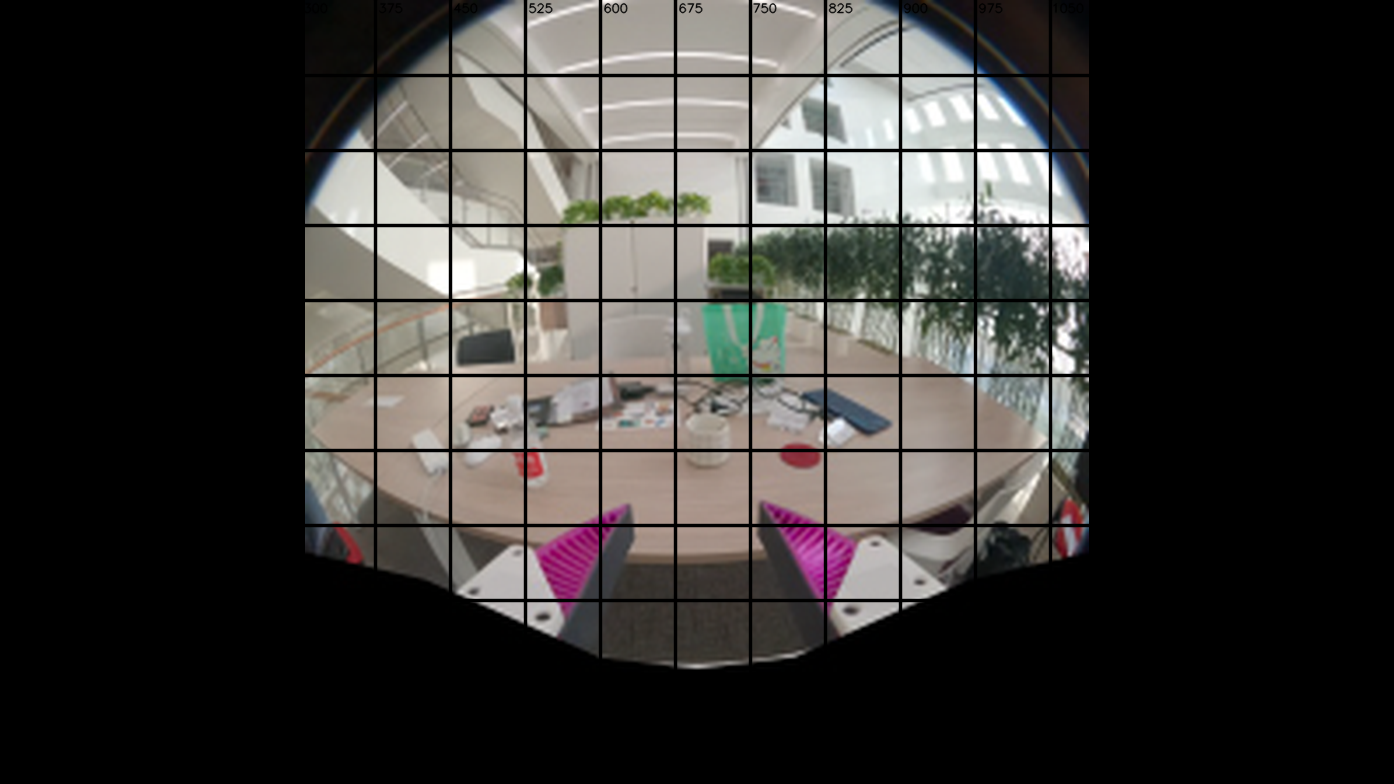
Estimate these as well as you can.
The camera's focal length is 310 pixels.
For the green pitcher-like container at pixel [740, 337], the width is 225 millimeters.
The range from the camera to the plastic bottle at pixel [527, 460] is 471 millimeters.
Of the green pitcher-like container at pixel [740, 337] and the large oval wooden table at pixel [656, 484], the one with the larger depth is the green pitcher-like container.
